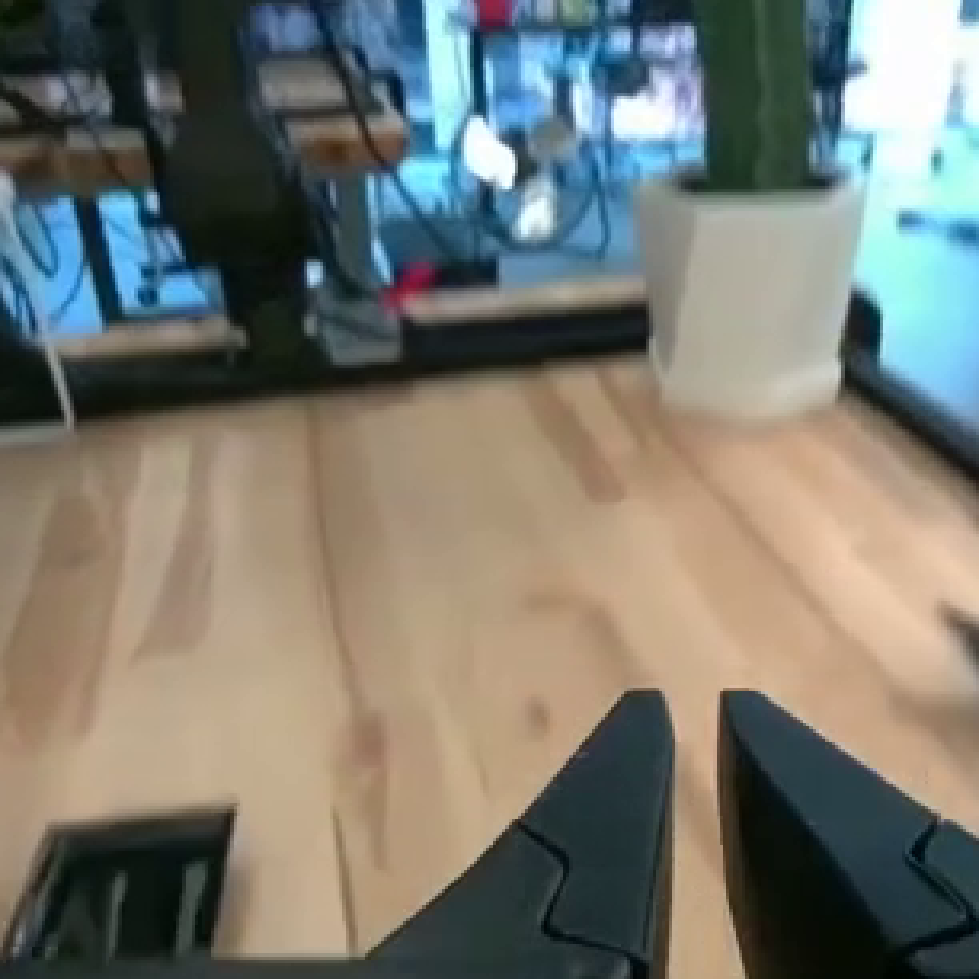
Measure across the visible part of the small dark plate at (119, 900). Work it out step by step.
Actual size ≈ 6.4 cm
Edges: (27, 884), (222, 884)
Size in pixels = 222 - 27 = 195 px
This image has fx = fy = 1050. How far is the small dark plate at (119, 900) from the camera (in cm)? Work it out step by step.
Depth = focal length · actual size / size in pixels = 1050 · 6.4 / 195 = 34.5 cm
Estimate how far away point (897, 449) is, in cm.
62.3
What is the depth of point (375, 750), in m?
0.400
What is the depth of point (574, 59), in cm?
430.8
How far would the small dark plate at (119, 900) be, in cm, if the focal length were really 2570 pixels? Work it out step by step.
Depth = focal length · actual size / size in pixels = 2570 · 6.4 / 195 = 84.3 cm
